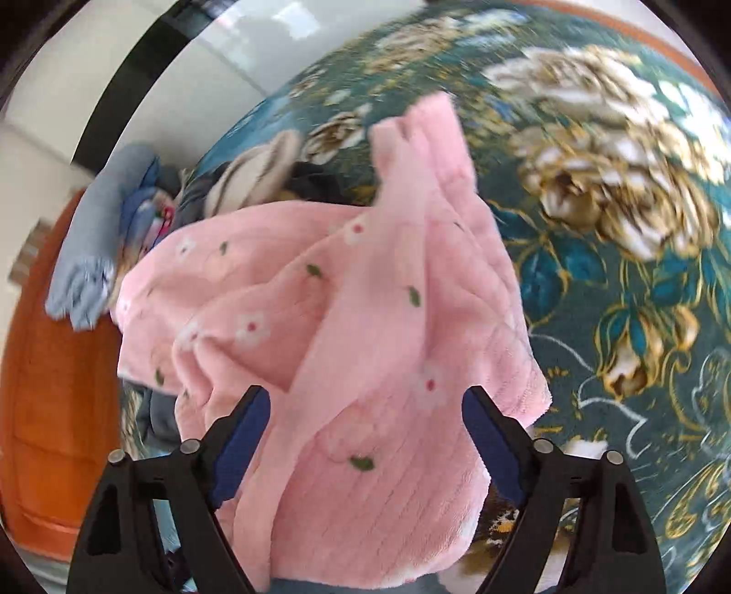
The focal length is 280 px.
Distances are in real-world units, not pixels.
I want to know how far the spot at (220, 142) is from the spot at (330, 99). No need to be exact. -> 79 cm
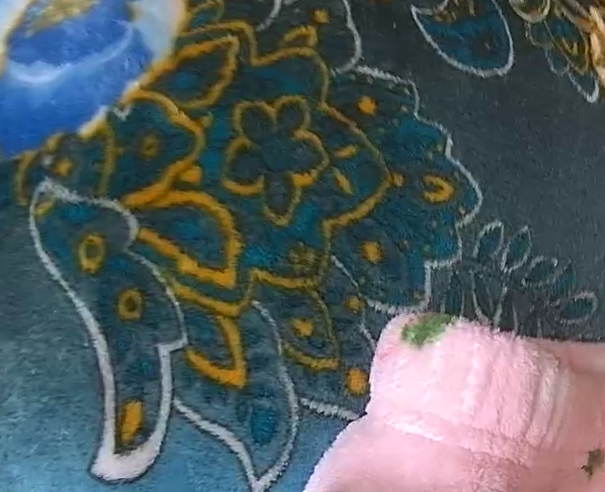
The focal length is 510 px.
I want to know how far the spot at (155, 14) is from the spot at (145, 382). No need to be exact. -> 13 cm
